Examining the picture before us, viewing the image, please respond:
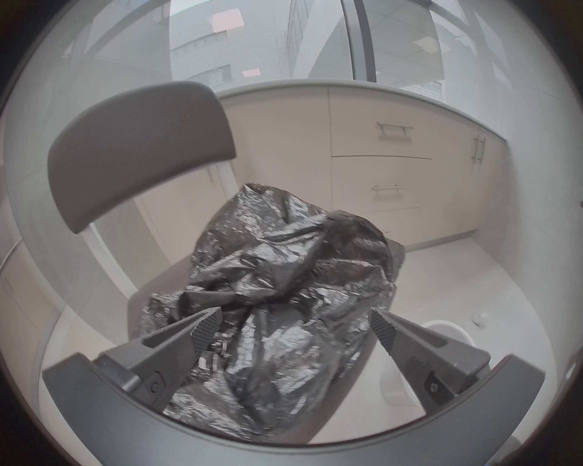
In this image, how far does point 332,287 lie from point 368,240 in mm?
67

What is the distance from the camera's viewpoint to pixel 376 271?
16.9 centimetres

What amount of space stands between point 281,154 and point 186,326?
1.635 feet

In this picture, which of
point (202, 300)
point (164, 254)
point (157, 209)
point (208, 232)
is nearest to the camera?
point (202, 300)

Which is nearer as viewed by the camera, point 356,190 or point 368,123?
point 368,123

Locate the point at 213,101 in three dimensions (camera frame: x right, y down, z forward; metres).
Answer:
(-0.170, -0.287, 0.255)

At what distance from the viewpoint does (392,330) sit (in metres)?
0.065

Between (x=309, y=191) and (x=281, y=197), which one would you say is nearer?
(x=281, y=197)

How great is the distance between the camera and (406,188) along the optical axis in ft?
1.788

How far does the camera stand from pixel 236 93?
340mm

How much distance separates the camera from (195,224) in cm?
57.4

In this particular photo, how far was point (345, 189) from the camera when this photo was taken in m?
0.541

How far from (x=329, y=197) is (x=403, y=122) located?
0.391 metres

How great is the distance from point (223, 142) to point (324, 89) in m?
0.336

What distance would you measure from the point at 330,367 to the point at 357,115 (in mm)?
588

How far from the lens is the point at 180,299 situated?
0.375 ft

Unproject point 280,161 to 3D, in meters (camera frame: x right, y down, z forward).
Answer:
(-0.034, -0.231, 0.475)

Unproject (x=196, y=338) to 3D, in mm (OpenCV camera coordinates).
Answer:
(-48, 53, 63)

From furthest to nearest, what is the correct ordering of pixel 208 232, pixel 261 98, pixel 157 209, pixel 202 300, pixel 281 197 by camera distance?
1. pixel 157 209
2. pixel 261 98
3. pixel 281 197
4. pixel 208 232
5. pixel 202 300

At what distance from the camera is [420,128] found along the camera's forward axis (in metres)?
0.405

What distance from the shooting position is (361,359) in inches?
4.98

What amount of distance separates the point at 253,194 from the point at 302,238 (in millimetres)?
135
